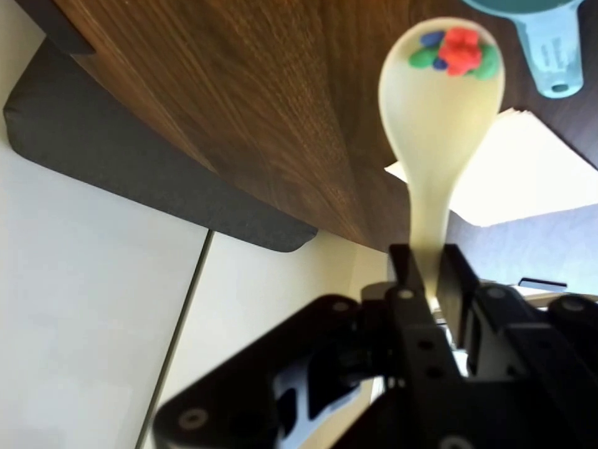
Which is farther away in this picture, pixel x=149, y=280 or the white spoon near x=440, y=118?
pixel x=149, y=280
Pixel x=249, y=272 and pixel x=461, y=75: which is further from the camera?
pixel x=249, y=272
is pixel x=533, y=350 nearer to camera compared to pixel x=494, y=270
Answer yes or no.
yes
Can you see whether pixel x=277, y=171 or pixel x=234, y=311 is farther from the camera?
pixel x=234, y=311
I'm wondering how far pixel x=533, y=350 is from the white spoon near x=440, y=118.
3.1 in
